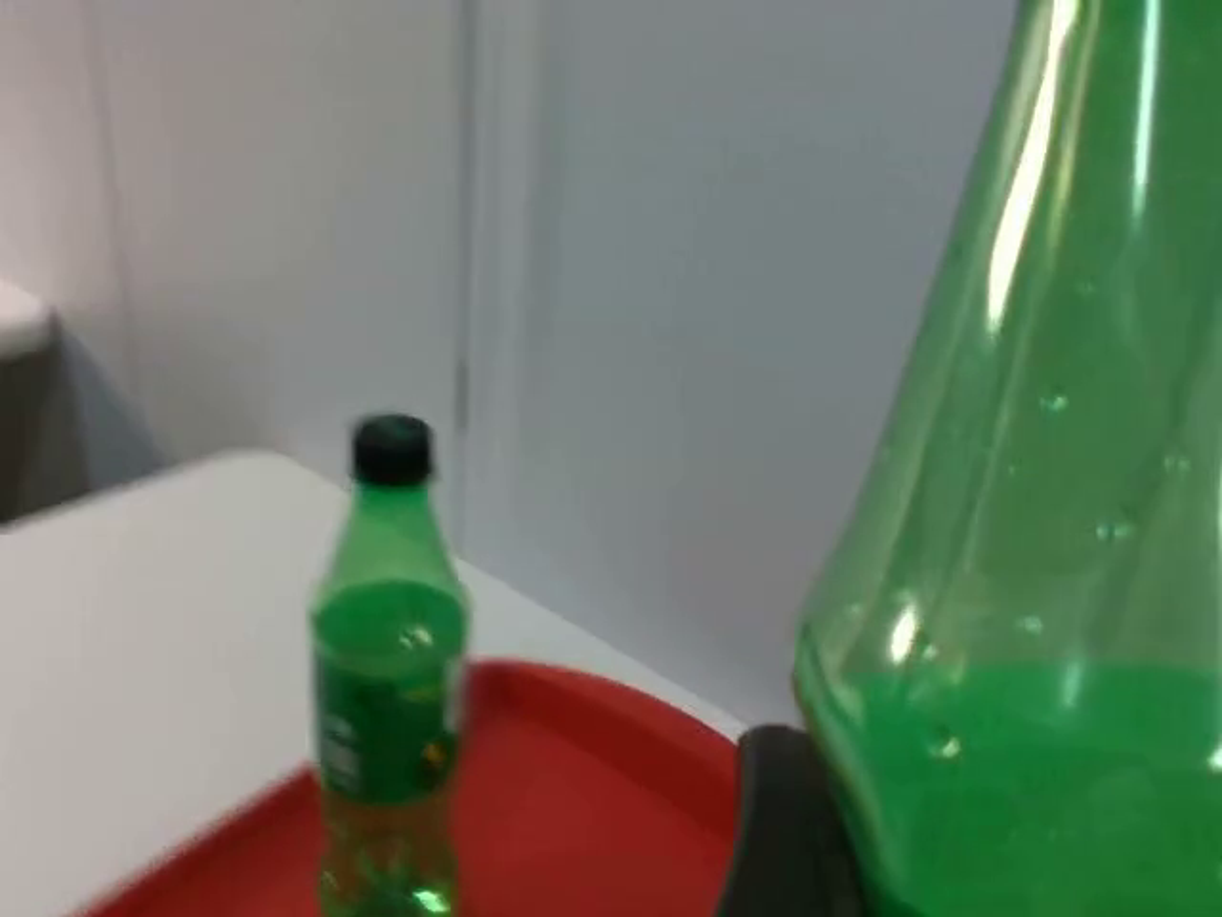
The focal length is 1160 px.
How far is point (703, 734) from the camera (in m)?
0.61
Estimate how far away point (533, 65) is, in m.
0.60
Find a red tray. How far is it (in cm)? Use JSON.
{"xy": [592, 791], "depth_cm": 60.8}
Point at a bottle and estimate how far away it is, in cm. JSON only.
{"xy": [392, 602], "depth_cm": 42.6}
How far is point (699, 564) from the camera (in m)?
0.64
